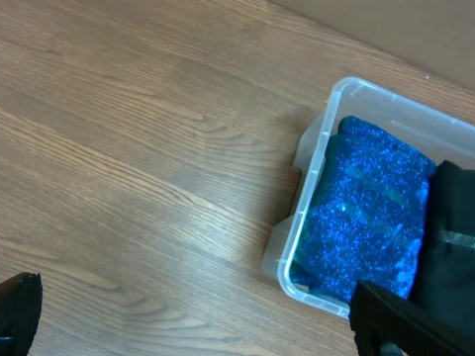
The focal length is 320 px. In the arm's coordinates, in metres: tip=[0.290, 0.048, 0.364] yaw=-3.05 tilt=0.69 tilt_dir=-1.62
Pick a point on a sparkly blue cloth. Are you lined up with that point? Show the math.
Sparkly blue cloth: pixel (363, 226)
Where the gripper would land if lowered straight down: (162, 262)
Error right in the picture ≈ 0.224 m
Error up in the picture ≈ 0.044 m
Picture right, in the arm's axes = (cos(yaw), sin(yaw)) = (cos(-3.05), sin(-3.05)) = (-0.996, -0.091)
Picture up, in the arm's axes = (-sin(yaw), cos(yaw)) = (0.091, -0.996)
Move = error right · picture right + error up · picture up = 0.224 · (-0.996, -0.091) + 0.044 · (0.091, -0.996) = (-0.219, -0.064) m
Target = tip + move = (0.290, 0.048) + (-0.219, -0.064) = (0.071, -0.016) m
Distance to move = √((-0.219)² + (-0.064)²) = 0.228 m
Lined up (within 0.02 m)? 0.228 ≥ 0.02, so no
